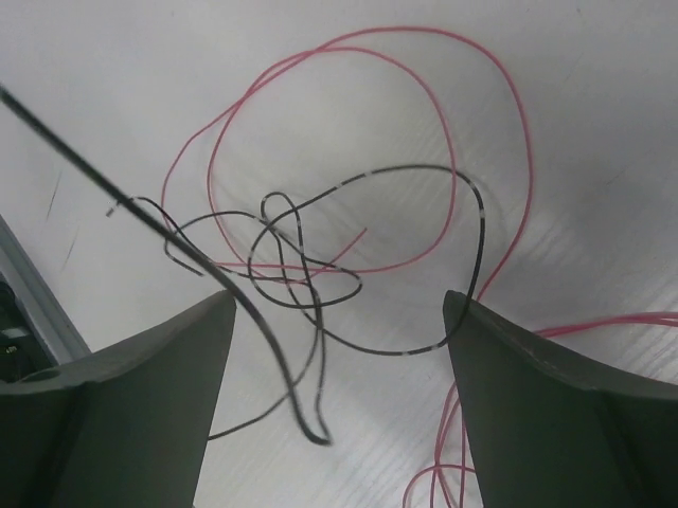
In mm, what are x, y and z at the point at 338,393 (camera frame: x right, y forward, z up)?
(-2, 194, -64)

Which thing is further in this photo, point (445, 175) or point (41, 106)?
point (41, 106)

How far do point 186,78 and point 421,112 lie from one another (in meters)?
0.140

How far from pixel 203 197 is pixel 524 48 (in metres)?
0.170

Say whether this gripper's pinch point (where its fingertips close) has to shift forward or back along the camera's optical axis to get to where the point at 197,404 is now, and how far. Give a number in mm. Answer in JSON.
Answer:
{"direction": "back", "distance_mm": 36}

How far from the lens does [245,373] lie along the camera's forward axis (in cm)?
22.2

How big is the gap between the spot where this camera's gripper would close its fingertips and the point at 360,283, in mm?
38

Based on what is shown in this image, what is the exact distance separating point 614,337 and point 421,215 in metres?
0.081

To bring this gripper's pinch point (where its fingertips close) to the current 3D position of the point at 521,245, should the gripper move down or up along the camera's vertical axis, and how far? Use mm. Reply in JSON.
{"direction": "up", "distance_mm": 22}

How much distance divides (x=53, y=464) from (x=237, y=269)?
16.3 cm

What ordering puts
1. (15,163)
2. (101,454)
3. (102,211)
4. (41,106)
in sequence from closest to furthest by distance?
(101,454) → (102,211) → (41,106) → (15,163)

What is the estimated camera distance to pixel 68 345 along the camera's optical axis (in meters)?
0.310

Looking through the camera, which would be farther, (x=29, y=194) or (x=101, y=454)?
(x=29, y=194)

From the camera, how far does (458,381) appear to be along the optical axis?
0.136 m

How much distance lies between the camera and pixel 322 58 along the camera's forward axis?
0.618 ft

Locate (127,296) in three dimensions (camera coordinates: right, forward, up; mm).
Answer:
(-141, 269, -27)

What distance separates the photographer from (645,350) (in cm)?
13.6

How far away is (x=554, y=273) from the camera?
0.148m

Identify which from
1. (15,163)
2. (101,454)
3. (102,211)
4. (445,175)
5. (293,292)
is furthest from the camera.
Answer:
(15,163)

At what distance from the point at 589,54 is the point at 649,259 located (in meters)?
0.072

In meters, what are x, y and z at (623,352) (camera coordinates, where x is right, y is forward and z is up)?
(0.095, 0.139, -0.033)

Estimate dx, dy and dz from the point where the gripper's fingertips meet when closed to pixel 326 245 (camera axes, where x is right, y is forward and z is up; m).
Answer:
(-0.006, 0.044, 0.023)

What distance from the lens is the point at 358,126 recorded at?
182 mm

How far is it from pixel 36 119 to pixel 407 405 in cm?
33.8

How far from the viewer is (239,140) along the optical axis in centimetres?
21.5

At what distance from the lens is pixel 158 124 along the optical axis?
0.801ft

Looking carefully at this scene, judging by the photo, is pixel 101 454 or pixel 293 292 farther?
pixel 293 292
